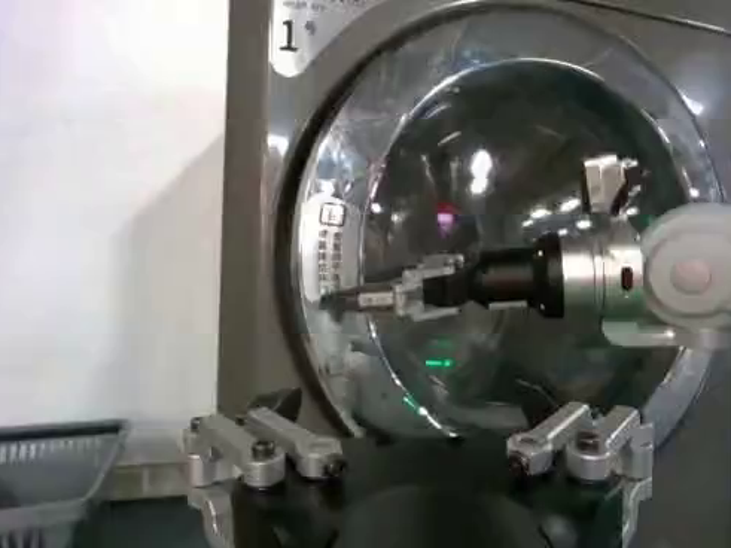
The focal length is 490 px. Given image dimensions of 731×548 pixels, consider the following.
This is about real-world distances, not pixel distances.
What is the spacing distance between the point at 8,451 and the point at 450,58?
3.340 feet

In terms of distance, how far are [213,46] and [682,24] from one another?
3.387ft

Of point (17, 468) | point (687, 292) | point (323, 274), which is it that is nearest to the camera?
point (687, 292)

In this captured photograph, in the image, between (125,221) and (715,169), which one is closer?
(715,169)

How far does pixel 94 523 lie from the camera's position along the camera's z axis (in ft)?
2.334

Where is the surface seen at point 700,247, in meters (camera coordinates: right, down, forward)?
(0.243, -0.019, 0.341)

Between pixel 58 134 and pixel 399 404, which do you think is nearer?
pixel 399 404

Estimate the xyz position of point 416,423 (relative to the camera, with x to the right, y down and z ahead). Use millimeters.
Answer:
(53, 155, 507)

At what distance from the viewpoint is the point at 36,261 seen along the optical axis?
3.688ft

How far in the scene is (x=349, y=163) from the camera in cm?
51.7

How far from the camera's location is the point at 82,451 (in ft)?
3.138

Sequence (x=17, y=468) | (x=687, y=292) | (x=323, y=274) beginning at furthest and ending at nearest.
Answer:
(x=17, y=468) → (x=323, y=274) → (x=687, y=292)

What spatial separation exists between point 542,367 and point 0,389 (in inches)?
44.99

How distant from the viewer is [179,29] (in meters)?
1.217

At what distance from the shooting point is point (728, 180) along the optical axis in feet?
2.071

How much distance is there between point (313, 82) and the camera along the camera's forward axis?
1.696 feet

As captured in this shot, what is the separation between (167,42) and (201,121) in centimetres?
19.9

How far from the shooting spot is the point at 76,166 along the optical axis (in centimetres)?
115.2

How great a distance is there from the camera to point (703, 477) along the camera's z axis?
633 mm

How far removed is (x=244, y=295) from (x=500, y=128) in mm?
351

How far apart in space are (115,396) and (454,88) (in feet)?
3.376

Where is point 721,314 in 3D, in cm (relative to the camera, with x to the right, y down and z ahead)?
(26.0, 3.0, 34.2)
